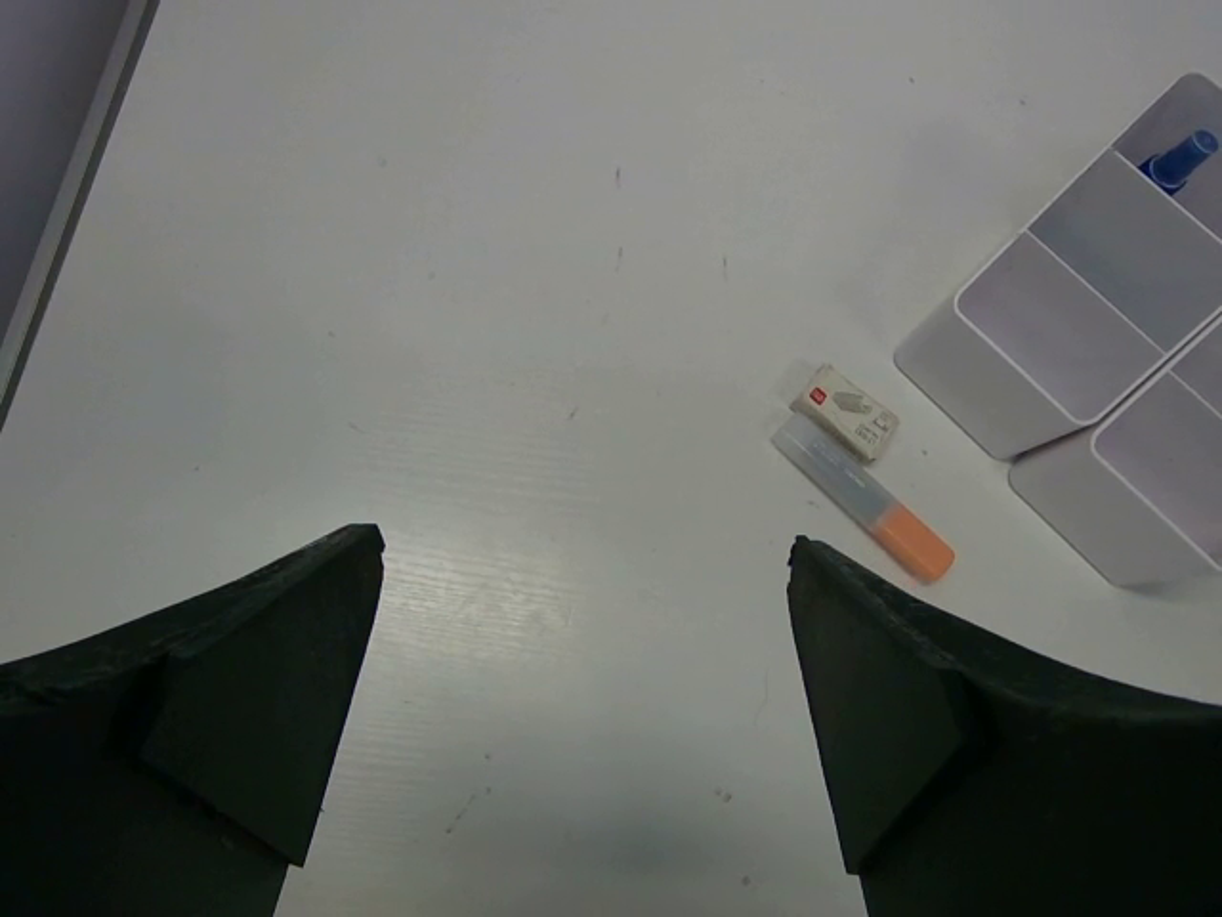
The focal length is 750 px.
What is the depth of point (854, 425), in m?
0.417
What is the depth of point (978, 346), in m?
0.385
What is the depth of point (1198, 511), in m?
0.401
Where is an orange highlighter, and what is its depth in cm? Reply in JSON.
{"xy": [804, 444], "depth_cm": 41.4}
